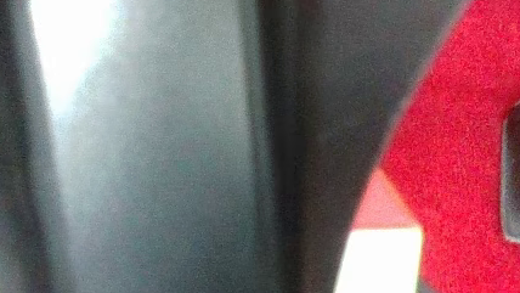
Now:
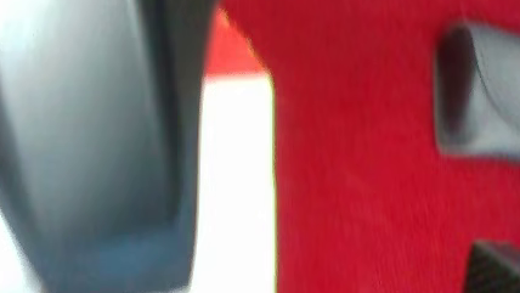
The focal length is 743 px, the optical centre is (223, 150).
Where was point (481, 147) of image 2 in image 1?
out of view
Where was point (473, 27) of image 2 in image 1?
out of view
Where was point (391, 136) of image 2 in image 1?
[451, 216]
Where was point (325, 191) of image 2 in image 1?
hidden
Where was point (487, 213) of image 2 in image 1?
out of view
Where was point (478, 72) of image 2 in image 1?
out of view
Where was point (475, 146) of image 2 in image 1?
out of view
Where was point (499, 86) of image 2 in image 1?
out of view
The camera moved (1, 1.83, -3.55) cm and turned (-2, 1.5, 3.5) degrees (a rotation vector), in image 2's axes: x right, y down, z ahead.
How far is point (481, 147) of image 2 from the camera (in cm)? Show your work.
Same point in image 1: out of view, so can't triangulate
Estimated depth ≈ 35.5 cm
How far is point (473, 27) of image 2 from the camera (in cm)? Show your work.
Same point in image 1: out of view, so can't triangulate
Estimated depth ≈ 35.3 cm
